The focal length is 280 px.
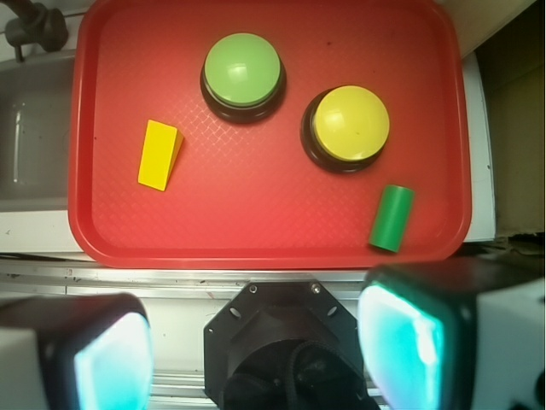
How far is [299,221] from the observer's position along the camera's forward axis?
0.291 m

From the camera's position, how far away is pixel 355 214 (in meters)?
0.292

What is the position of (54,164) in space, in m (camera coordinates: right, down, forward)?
(-0.221, -0.048, 0.291)

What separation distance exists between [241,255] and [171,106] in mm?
172

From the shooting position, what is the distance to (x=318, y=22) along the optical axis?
11.84 inches

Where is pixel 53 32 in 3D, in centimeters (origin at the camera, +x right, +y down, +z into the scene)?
(-21.7, -18.6, 26.9)

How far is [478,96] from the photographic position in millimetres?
304

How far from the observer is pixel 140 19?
0.297m

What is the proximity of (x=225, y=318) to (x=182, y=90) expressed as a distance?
0.774 ft

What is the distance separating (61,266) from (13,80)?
0.222m

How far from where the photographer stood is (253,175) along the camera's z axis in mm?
292

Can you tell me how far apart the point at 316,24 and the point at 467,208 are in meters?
0.258

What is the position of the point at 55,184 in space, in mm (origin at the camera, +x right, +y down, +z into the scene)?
(-219, -27, 290)

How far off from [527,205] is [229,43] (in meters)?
0.344

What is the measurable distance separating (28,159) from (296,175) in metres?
0.293

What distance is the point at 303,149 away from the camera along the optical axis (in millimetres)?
294

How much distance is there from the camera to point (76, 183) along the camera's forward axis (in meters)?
0.277

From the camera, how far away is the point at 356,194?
293 mm
